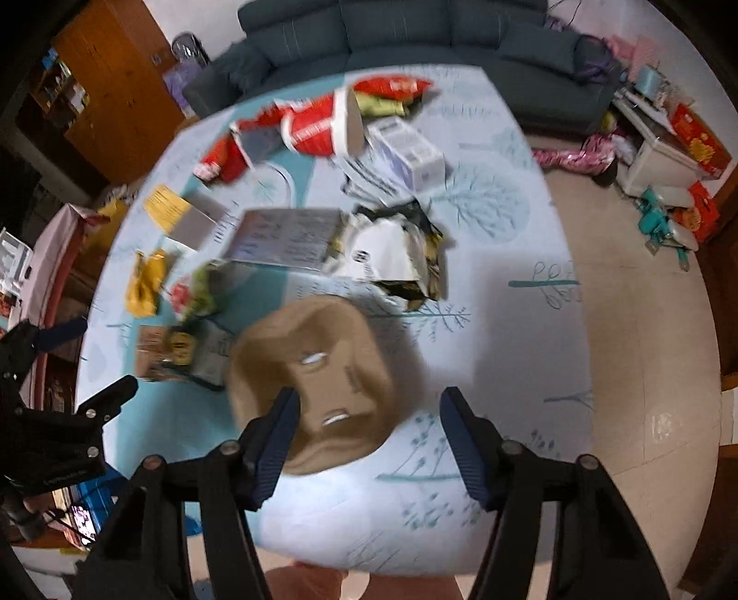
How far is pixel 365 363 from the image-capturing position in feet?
0.516

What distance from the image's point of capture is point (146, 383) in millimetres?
230

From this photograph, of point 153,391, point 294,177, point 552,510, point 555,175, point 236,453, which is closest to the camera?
point 236,453

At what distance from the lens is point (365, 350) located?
0.158 metres

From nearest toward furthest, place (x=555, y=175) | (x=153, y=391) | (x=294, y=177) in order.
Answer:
1. (x=153, y=391)
2. (x=294, y=177)
3. (x=555, y=175)

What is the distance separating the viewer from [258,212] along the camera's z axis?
241 millimetres

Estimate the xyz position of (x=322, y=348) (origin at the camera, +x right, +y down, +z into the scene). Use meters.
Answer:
(-0.033, 0.021, 0.198)

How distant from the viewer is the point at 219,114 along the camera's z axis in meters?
0.418

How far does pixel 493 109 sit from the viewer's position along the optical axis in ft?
0.902

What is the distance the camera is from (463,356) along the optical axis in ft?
0.617

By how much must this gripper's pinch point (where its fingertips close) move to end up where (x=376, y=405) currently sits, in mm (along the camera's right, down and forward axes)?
(2, 11, 18)

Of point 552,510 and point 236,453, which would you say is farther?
point 552,510

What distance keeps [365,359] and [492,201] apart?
185mm

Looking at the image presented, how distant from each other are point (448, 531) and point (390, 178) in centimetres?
30.4

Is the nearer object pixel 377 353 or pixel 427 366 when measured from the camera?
pixel 377 353

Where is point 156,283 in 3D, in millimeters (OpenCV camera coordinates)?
(-247, -41, 258)

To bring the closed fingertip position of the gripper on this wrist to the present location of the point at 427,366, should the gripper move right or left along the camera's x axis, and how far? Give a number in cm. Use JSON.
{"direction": "right", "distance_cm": 3.8}

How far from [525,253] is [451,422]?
173 millimetres

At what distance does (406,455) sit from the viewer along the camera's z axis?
173mm

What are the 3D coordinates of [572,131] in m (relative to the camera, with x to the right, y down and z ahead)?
(1.003, -0.926, 0.896)

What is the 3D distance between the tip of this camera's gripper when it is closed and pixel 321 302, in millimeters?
70

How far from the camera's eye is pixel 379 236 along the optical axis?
0.163 m

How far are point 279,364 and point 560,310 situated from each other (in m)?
0.216

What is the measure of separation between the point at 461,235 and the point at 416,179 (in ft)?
0.209

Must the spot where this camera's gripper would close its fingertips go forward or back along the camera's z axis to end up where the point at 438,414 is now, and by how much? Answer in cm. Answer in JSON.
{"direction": "forward", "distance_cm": 4.9}

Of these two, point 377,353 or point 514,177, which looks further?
point 514,177

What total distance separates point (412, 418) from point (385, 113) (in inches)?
12.68
